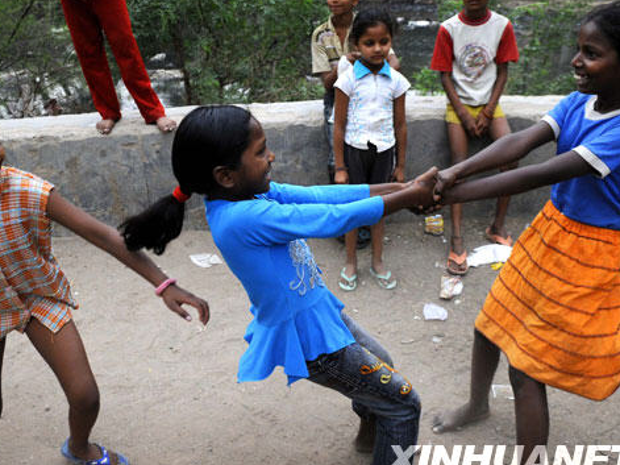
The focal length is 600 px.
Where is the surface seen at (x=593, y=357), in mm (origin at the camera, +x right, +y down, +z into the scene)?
(901, 399, 1961)

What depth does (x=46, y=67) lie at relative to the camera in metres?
5.76

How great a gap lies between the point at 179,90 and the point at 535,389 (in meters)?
4.83

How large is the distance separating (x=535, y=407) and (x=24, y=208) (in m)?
1.80

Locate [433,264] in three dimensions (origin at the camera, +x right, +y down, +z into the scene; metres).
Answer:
(0.77, 0.20, 3.81)

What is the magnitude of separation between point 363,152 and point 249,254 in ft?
6.56

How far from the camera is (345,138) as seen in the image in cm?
361

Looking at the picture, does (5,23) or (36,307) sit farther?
(5,23)

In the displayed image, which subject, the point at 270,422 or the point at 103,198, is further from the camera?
the point at 103,198

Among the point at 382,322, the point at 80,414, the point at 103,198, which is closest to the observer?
the point at 80,414

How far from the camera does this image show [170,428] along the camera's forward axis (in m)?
2.60

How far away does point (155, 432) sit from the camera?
8.45ft

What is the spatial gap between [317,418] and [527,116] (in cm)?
242

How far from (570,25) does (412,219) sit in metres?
2.68

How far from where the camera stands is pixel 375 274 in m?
3.67

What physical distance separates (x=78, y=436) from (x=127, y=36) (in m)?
2.50

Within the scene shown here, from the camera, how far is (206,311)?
5.88 ft

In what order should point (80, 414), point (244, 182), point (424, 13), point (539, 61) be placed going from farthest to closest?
point (424, 13), point (539, 61), point (80, 414), point (244, 182)

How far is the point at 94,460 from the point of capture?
2.28 metres

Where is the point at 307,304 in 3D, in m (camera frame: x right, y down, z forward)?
(-0.01, 0.22, 1.85)

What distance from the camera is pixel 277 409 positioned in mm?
2682

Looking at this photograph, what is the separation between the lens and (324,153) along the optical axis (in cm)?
402

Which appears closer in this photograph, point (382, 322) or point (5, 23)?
point (382, 322)
